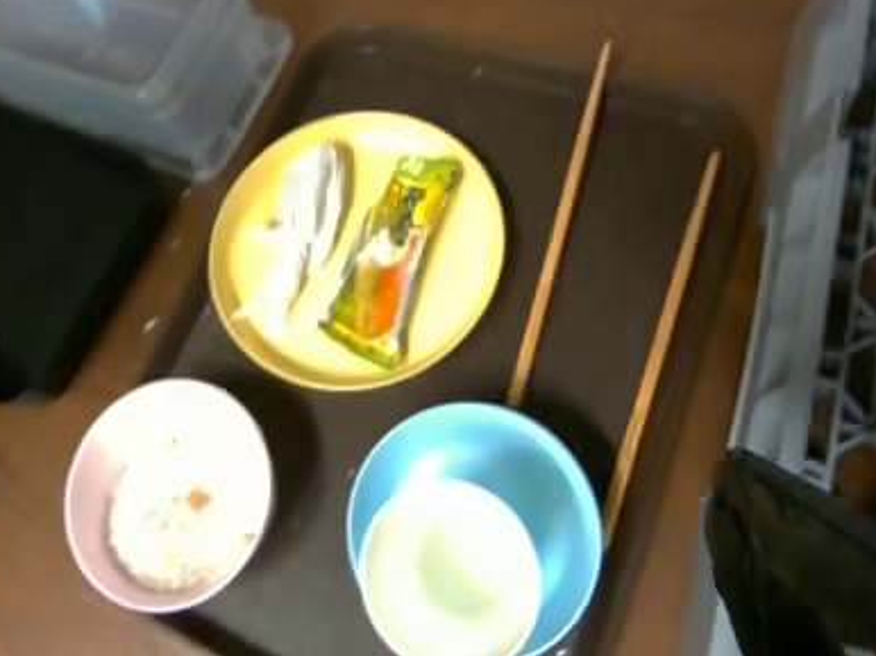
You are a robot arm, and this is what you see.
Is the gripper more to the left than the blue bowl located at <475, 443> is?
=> yes
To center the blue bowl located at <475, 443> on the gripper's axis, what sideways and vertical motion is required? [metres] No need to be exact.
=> Go 0.07 m to the right and 0.17 m down.
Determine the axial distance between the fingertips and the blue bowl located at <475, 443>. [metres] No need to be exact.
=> 0.23 m in the pointing direction.
